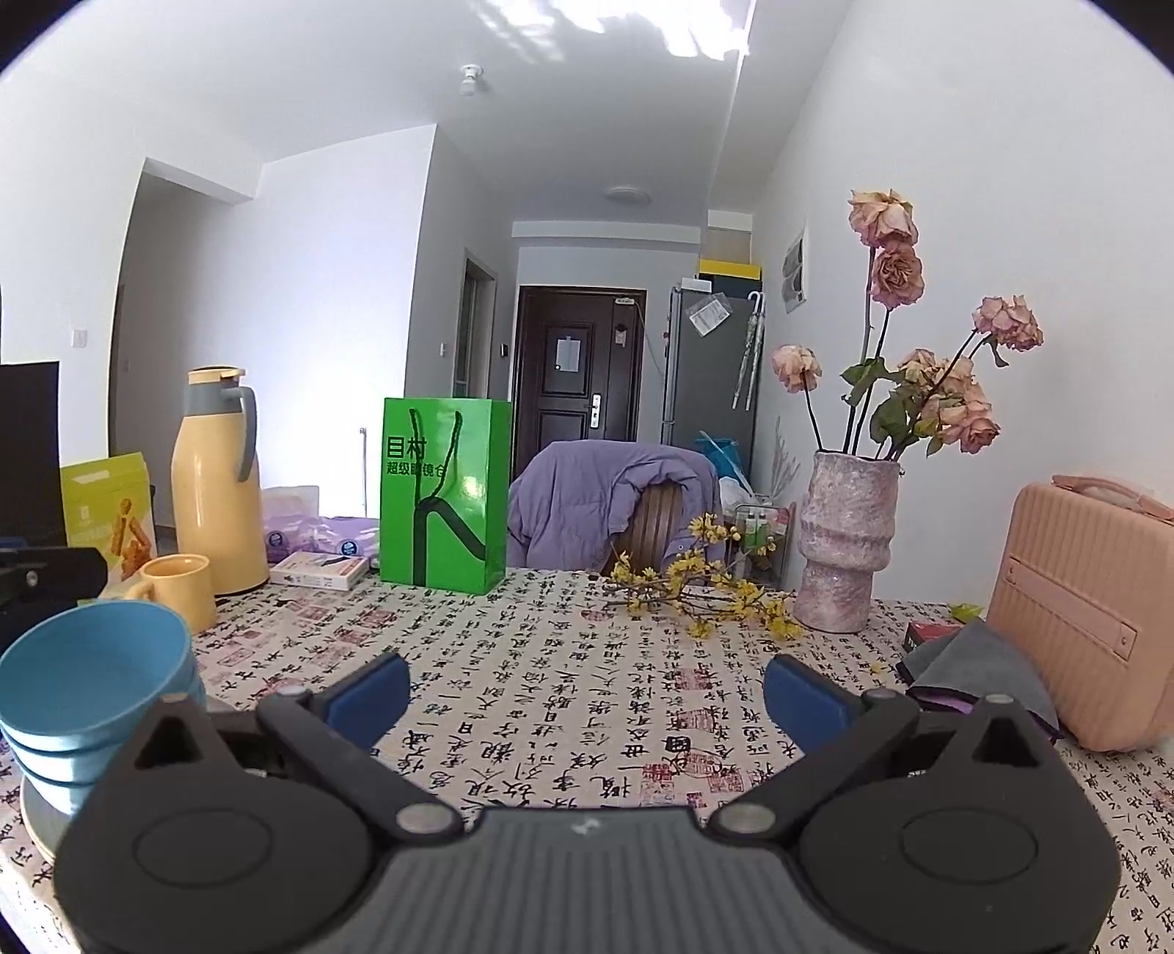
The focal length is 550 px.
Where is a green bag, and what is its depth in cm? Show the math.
Pixel: (445, 494)
Endpoints: (381, 492), (507, 498)
Size in the image = √((507 − 381)² + (498 − 492)²) = 126 px
True size ≈ 18.4 cm
Depth = focal length × true size / size in the image = 550 × 18.4 / 126 = 80.3 cm
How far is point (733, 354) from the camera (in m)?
3.047
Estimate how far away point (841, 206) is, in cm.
154.4
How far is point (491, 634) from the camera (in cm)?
62.5
